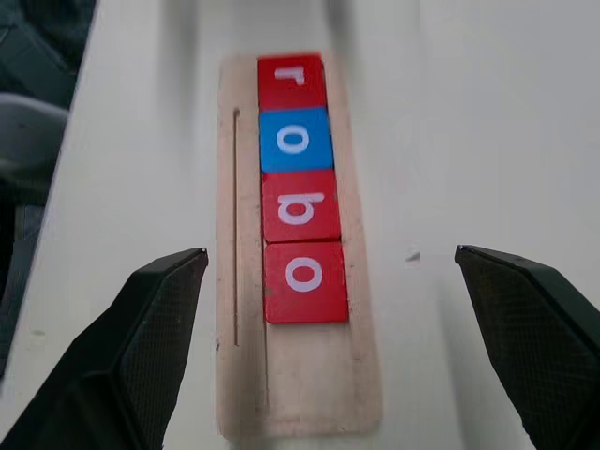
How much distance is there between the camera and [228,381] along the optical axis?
0.143 meters

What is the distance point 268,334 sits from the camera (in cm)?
14.8

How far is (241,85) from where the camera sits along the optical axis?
0.184 meters

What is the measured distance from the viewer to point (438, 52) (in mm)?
202

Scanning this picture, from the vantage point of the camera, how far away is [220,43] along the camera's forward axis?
0.205 m

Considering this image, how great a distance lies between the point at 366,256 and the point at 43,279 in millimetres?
146

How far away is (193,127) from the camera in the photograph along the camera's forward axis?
0.188m

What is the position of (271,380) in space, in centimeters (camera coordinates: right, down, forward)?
(-0.9, 5.9, 14.1)

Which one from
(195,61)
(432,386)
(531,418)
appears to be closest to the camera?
(531,418)

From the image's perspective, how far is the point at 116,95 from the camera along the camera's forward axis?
197 millimetres

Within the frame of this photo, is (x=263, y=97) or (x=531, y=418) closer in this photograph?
(x=531, y=418)

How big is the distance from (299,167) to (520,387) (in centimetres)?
10.6

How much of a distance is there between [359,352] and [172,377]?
0.088 m

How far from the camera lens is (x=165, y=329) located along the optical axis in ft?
0.236

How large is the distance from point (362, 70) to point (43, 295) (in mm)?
191

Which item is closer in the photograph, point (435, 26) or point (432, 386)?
point (432, 386)

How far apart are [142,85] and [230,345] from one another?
0.145 metres

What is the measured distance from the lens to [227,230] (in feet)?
0.532

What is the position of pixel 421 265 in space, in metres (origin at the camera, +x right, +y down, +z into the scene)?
(0.055, 0.018, 0.161)

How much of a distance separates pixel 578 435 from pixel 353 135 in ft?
0.480

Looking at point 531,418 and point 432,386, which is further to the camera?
point 432,386

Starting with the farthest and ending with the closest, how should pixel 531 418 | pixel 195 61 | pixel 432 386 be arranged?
pixel 195 61, pixel 432 386, pixel 531 418

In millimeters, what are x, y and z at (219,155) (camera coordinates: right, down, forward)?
(-36, -34, 178)
